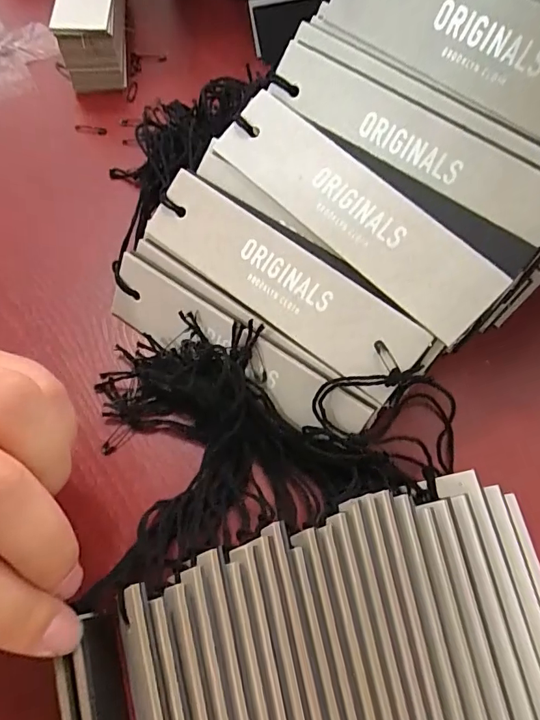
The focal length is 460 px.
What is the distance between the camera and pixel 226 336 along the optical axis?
194 mm

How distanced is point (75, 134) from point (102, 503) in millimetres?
225

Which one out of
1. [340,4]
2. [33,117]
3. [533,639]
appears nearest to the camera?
[533,639]

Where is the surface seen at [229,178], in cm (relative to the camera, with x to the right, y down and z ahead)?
(-1.7, -7.6, 19.4)

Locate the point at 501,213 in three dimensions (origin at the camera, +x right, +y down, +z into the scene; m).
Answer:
(0.084, -0.053, 0.168)

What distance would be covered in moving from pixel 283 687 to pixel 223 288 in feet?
0.470

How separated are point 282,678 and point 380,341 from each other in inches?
4.59

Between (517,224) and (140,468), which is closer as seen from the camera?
(517,224)

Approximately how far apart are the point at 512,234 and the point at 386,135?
61 millimetres

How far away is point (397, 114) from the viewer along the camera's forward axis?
0.580 ft

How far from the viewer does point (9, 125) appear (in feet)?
0.938

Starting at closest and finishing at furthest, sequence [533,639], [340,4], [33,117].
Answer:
[533,639] < [340,4] < [33,117]

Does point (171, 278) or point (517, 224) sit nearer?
point (517, 224)

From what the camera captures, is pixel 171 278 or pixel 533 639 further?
pixel 171 278

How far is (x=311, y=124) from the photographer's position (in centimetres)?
18.6

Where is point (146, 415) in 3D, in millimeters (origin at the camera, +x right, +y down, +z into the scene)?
(-53, 24, 198)

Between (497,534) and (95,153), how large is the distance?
0.297 metres

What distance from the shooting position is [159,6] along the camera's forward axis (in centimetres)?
37.7

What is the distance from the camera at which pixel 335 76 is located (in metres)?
0.184

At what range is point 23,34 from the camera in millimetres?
319

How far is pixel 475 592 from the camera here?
153mm

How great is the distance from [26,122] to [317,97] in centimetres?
20.0

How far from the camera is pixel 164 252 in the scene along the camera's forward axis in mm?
204
